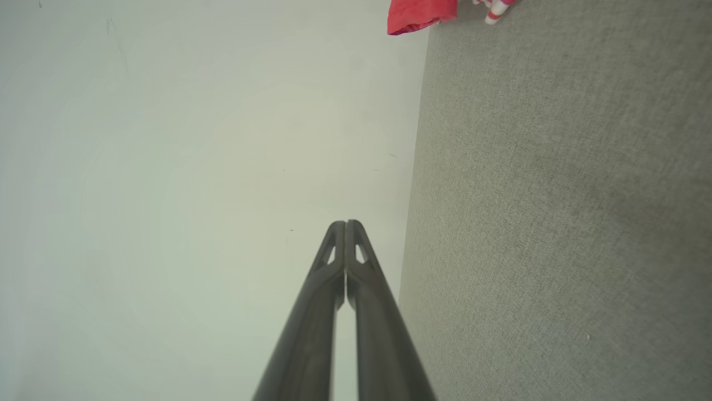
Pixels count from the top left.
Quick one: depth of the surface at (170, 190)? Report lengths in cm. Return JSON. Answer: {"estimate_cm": 61.3}
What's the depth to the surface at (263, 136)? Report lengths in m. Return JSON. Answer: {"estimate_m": 0.564}
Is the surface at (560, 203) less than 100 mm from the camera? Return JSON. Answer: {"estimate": false}
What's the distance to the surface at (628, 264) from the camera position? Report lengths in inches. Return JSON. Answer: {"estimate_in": 4.7}
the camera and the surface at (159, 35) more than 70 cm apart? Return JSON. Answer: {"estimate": false}
